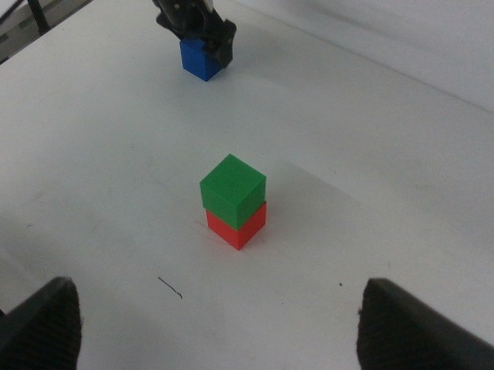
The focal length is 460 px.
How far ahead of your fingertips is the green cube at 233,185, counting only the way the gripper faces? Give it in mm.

346 mm.

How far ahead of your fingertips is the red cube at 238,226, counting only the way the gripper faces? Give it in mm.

353 mm.

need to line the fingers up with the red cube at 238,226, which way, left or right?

Right.

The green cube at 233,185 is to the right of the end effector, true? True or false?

True.

